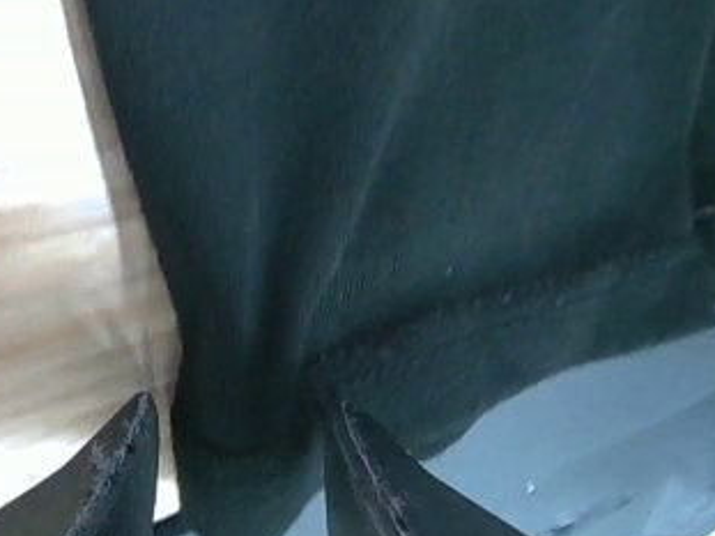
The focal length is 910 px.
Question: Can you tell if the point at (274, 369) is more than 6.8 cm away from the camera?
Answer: yep

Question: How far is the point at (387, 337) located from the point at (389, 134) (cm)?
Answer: 3.8 cm

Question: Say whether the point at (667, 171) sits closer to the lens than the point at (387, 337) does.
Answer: nope

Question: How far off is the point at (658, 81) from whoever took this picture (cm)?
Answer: 18.9 cm

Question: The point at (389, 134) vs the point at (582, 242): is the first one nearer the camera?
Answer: yep

